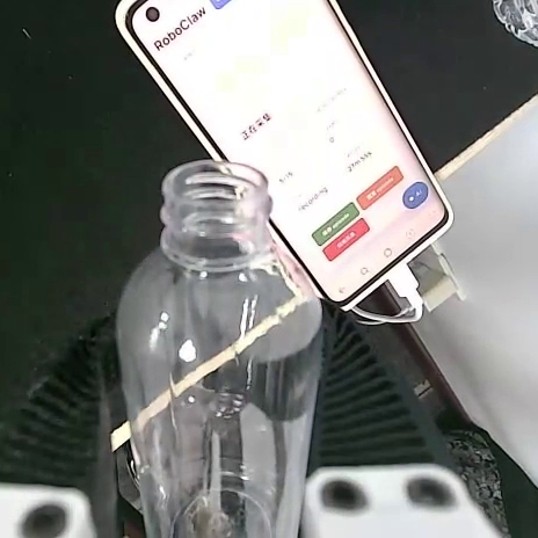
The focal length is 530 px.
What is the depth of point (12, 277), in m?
0.215
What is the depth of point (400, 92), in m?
0.226
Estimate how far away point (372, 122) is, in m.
0.226
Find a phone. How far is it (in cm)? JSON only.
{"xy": [260, 63], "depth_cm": 20.9}
